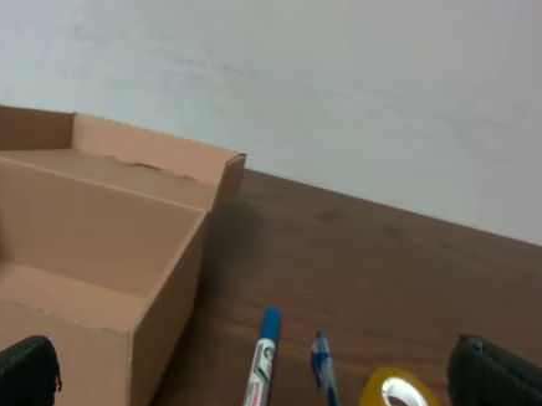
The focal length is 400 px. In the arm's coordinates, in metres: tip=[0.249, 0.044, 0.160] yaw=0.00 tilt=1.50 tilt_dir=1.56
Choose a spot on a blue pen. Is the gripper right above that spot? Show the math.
Blue pen: pixel (327, 378)
Spot straight below the gripper: below the picture
Gap right in the picture: about 0.084 m
Gap up in the picture: about 0.147 m
Picture right, in the arm's axes = (cos(yaw), sin(yaw)) = (cos(0.00), sin(0.00)) = (1.000, 0.000)
Picture up, in the arm's axes = (-sin(yaw), cos(yaw)) = (0.000, 1.000)
Move = gap right * picture right + gap up * picture up = 0.084 * (1.000, 0.000) + 0.147 * (0.000, 1.000) = (0.084, 0.147) m
Target = tip + move = (0.249, 0.044) + (0.084, 0.147) = (0.333, 0.191) m
Distance to move = sqrt(0.084^2 + 0.147^2) = 0.169 m
Lined up (within 0.02 m)? 0.169 >= 0.02, so no
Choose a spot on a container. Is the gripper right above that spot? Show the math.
Container: pixel (44, 298)
Spot straight below the gripper: below the picture
Gap right in the picture: about -0.146 m
Gap up in the picture: about 0.189 m
Picture right, in the arm's axes = (cos(yaw), sin(yaw)) = (cos(0.00), sin(0.00)) = (1.000, 0.000)
Picture up, in the arm's axes = (-sin(yaw), cos(yaw)) = (0.000, 1.000)
Move = gap right * picture right + gap up * picture up = -0.146 * (1.000, 0.000) + 0.189 * (0.000, 1.000) = (-0.146, 0.189) m
Target = tip + move = (0.249, 0.044) + (-0.146, 0.189) = (0.103, 0.233) m
Distance to move = sqrt((-0.146)^2 + 0.189^2) = 0.239 m
Lined up (within 0.02 m)? 0.239 >= 0.02, so no
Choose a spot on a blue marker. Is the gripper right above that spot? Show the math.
Blue marker: pixel (256, 378)
Spot straight below the gripper: below the picture
Gap right in the picture: about 0.028 m
Gap up in the picture: about 0.131 m
Picture right, in the arm's axes = (cos(yaw), sin(yaw)) = (cos(0.00), sin(0.00)) = (1.000, 0.000)
Picture up, in the arm's axes = (-sin(yaw), cos(yaw)) = (0.000, 1.000)
Move = gap right * picture right + gap up * picture up = 0.028 * (1.000, 0.000) + 0.131 * (0.000, 1.000) = (0.028, 0.131) m
Target = tip + move = (0.249, 0.044) + (0.028, 0.131) = (0.277, 0.175) m
Distance to move = sqrt(0.028^2 + 0.131^2) = 0.134 m
Lined up (within 0.02 m)? 0.134 >= 0.02, so no
